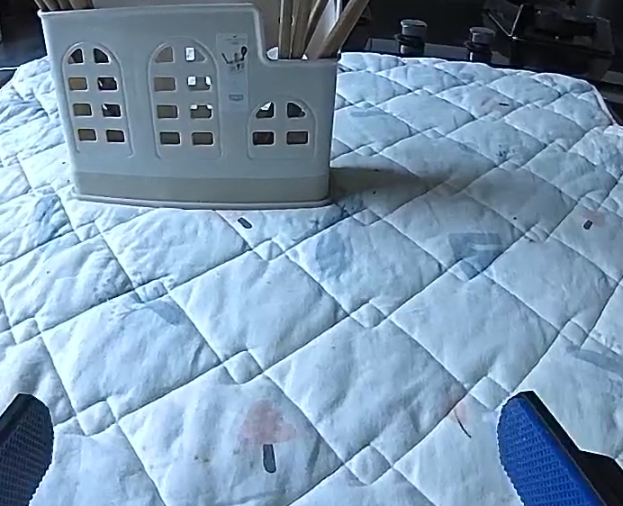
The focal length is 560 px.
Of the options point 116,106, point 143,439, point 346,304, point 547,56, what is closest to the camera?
point 143,439

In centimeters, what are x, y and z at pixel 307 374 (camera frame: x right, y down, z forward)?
(-0.2, 6.0, 27.0)

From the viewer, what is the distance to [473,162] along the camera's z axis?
0.45 meters

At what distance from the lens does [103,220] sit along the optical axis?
0.37m

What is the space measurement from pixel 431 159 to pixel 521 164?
0.274 feet

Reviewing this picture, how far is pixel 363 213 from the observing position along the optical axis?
386 mm

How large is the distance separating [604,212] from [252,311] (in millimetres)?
291

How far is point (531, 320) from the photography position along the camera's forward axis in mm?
305

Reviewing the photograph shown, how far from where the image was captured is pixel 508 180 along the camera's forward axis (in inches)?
16.89

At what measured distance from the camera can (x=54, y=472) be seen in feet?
0.70

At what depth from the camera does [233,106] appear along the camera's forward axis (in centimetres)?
33.9

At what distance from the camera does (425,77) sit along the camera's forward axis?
599 millimetres

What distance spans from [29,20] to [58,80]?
79.5cm

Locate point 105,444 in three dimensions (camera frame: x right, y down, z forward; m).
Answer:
(-0.092, 0.088, 0.229)

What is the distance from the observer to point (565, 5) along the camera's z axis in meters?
0.92

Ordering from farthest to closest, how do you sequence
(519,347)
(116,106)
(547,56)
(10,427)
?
(547,56) > (116,106) > (519,347) > (10,427)

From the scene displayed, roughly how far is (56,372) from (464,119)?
429 millimetres

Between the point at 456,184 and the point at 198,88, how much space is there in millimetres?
212

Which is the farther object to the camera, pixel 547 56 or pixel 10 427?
pixel 547 56

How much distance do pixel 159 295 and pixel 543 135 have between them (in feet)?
1.28

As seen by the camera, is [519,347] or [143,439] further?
[519,347]

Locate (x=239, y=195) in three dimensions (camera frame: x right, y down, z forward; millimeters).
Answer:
(-49, -39, 380)

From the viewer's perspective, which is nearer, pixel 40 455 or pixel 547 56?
pixel 40 455
